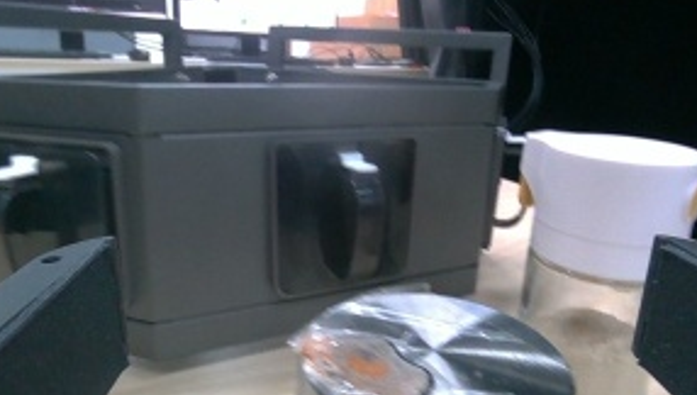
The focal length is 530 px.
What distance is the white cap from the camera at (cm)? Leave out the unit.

25.1

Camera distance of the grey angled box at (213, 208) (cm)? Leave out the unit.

25.8

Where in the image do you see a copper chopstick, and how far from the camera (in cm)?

not visible

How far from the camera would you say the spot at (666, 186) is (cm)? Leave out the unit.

23.8

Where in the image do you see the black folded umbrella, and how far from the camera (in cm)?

not in frame

